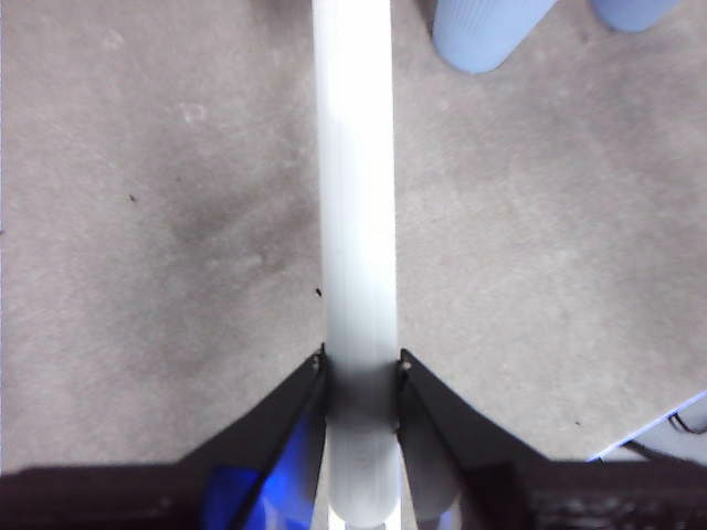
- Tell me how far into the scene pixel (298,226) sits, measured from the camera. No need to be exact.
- Looks like 31 cm.
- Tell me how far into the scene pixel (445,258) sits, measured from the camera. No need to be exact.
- Looks like 32 cm.
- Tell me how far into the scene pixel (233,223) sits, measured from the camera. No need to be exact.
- Looks like 30 cm.
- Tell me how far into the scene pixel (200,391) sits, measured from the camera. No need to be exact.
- Looks like 28 cm.
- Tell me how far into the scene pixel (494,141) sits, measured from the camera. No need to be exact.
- Looks like 35 cm.
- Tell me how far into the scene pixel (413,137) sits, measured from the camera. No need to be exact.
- Looks like 34 cm.
